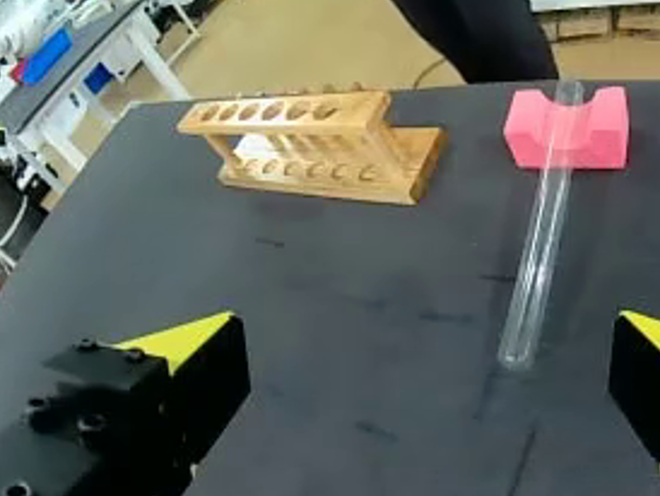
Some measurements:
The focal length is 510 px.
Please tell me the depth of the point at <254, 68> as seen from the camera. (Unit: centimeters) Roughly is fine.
253 centimeters
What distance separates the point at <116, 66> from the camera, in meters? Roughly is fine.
3.61 meters
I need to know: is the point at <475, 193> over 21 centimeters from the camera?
yes
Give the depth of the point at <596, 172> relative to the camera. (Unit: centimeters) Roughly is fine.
31 centimeters
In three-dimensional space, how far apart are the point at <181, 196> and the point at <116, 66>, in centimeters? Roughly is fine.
365 centimeters
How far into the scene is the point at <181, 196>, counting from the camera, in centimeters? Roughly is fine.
57 centimeters
